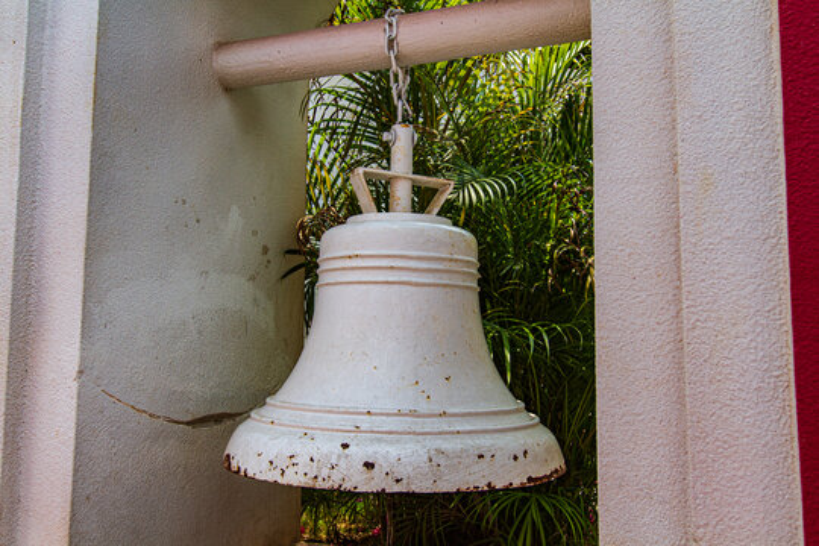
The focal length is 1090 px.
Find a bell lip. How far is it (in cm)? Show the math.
Pixel: (393, 460)
Edge pixels: (226, 457), (563, 463)
Span in pixels = √((563 - 226)² + (463 - 457)²) = 337 px
Physical span ≈ 45.1 cm
Depth = focal length × physical span / span in pixels = 1090 × 45.1 / 337 = 145.9 cm
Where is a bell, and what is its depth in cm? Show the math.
Pixel: (395, 373)
Edge pixels: (392, 173), (395, 489)
Span in pixels = √((395 - 392)² + (489 - 173)²) = 316 px
Physical span ≈ 44.8 cm
Depth = focal length × physical span / span in pixels = 1090 × 44.8 / 316 = 154.5 cm
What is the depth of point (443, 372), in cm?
155.8
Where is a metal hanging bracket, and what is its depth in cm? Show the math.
Pixel: (389, 176)
Edge pixels: (351, 182), (451, 191)
Span in pixels = √((451 - 351)² + (191 - 182)²) = 100 px
Physical span ≈ 15.1 cm
Depth = focal length × physical span / span in pixels = 1090 × 15.1 / 100 = 164.6 cm
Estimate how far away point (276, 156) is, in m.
2.194
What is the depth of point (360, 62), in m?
1.887
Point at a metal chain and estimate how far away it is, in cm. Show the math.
Pixel: (395, 69)
Edge pixels: (389, 9), (402, 120)
Span in pixels = √((402 - 389)² + (120 - 9)²) = 112 px
Physical span ≈ 18.2 cm
Depth = focal length × physical span / span in pixels = 1090 × 18.2 / 112 = 177.1 cm
